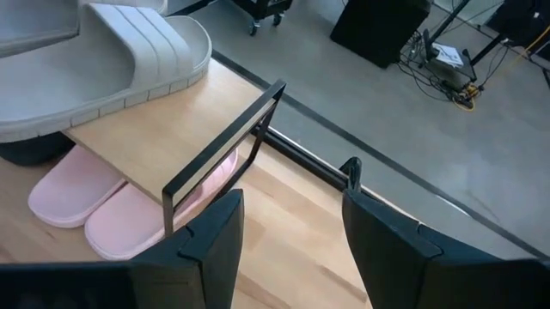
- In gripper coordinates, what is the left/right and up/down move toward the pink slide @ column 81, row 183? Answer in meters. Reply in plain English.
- To center the pink slide @ column 81, row 183 on the tool axis, the gripper moves 0.262 m left and 0.106 m down.
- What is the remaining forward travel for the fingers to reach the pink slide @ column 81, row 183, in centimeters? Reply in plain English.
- The pink slide @ column 81, row 183 lies ahead of the gripper tips, along the gripper axis, by 22.6 cm.
